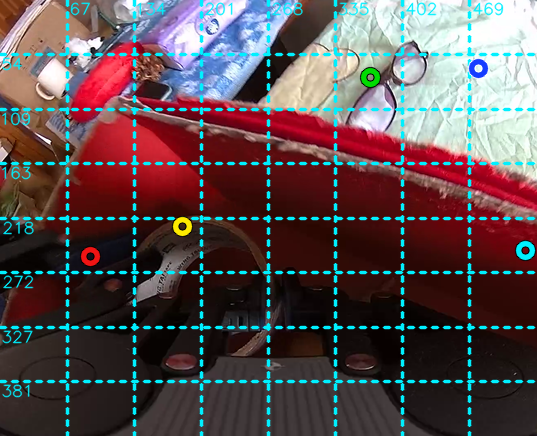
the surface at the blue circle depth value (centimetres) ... 21
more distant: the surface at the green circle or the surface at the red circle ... surface at the green circle
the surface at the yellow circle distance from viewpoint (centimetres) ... 14
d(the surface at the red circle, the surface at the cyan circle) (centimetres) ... 18
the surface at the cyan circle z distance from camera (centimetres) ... 6
